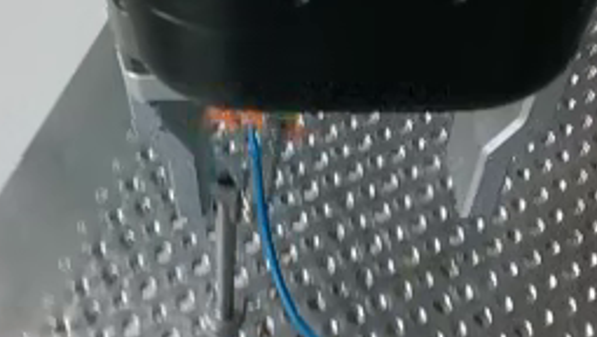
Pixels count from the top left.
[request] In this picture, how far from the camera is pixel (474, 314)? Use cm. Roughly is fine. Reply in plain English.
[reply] Approximately 36 centimeters.
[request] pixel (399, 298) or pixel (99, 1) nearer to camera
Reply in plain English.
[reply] Pixel (399, 298) sits closer.
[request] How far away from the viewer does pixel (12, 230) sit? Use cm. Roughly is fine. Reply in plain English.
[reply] It's about 36 centimeters away.
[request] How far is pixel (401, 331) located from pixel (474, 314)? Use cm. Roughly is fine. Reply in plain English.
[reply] ~4 centimeters
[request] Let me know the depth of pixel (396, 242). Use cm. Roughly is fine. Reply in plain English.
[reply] About 37 centimeters from the camera.
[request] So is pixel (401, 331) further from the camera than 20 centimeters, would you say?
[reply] Yes.
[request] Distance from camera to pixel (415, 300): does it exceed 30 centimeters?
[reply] Yes.
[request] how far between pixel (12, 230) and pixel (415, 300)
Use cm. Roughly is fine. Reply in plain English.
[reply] Somewhere around 20 centimeters.
